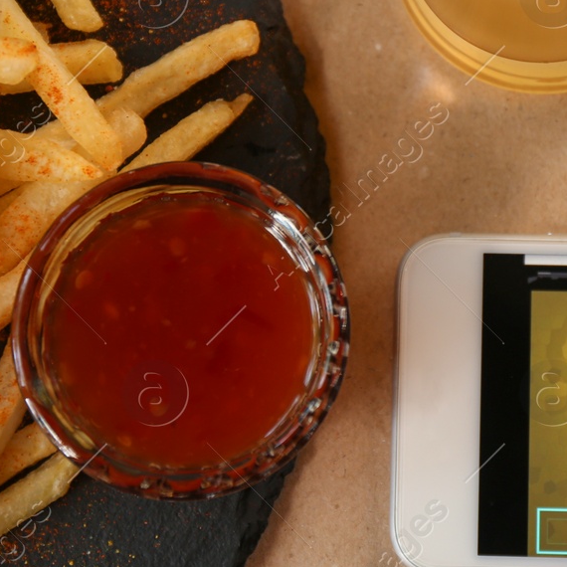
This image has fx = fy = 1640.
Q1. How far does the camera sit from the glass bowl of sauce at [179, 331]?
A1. 301 millimeters

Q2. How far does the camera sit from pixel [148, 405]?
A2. 300 millimeters

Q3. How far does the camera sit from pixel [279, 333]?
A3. 303 millimeters

